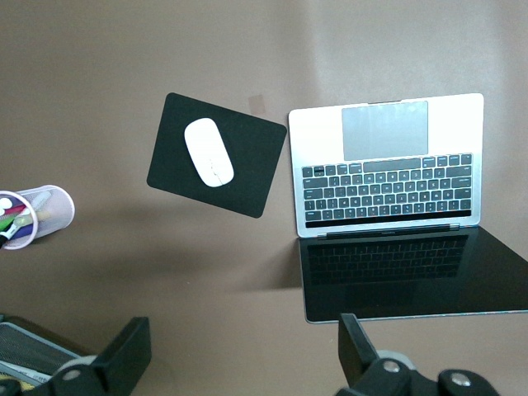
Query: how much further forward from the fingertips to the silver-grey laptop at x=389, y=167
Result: 14.2 in
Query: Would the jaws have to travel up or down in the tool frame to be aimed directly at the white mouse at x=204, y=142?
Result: up
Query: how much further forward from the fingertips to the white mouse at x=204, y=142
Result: 14.1 in
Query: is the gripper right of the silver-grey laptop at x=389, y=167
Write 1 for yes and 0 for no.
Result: 0
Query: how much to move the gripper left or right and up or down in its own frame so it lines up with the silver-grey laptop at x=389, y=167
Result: right 8.2 in / up 3.4 in
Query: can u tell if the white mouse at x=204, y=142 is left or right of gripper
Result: left
